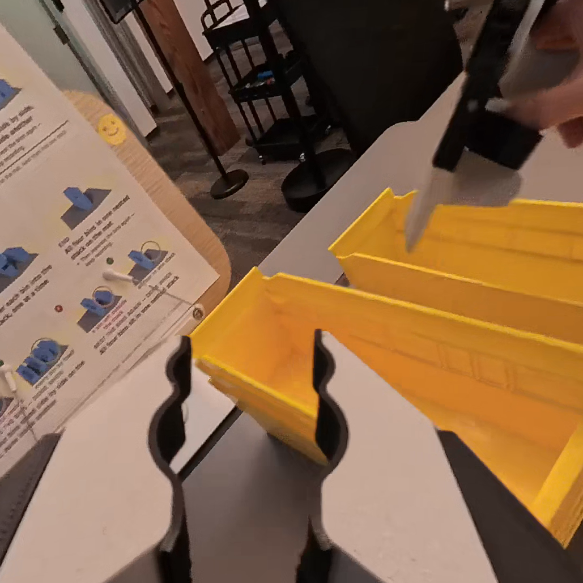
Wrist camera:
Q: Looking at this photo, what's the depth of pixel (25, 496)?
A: ~7.0 cm
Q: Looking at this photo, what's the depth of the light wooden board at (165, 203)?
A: ~46.0 cm
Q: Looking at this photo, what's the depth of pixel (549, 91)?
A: ~29.0 cm
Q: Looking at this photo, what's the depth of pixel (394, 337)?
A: ~36.2 cm
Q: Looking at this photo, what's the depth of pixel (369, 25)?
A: ~105.9 cm
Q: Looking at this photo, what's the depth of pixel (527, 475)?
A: ~31.6 cm
